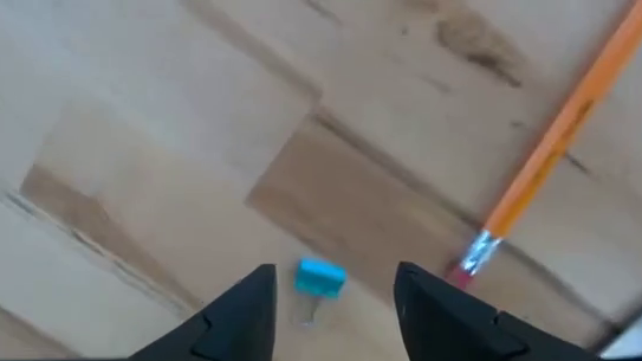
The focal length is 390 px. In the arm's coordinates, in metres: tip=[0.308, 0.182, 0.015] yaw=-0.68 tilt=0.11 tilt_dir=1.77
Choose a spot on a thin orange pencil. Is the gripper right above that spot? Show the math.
Thin orange pencil: at (637, 24)
Going straight down, the gripper lands at: (342, 245)
Gap right in the picture ≈ 0.086 m
Gap up in the picture ≈ 0.071 m
Picture right, in the arm's axes = (cos(yaw), sin(yaw)) = (cos(-0.68), sin(-0.68)) = (0.778, -0.629)
Picture up, in the arm's axes = (-sin(yaw), cos(yaw)) = (0.629, 0.778)
Move = gap right * picture right + gap up * picture up = 0.086 * (0.778, -0.629) + 0.071 * (0.629, 0.778) = (0.112, 0.001) m
Goal = tip + move = (0.308, 0.182) + (0.112, 0.001) = (0.420, 0.183) m
Distance to move = sqrt(0.112^2 + 0.001^2) = 0.112 m
Lined up (within 0.02 m)? 0.112 >= 0.02, so no
